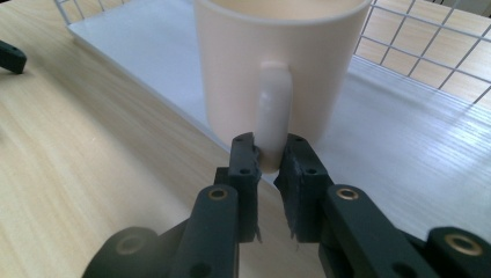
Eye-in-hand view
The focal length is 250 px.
The curved loop handle near x=275, y=79 measures 11 millimetres across.
A ruler laid along the curved loop handle near x=275, y=79 would read about 43 millimetres.
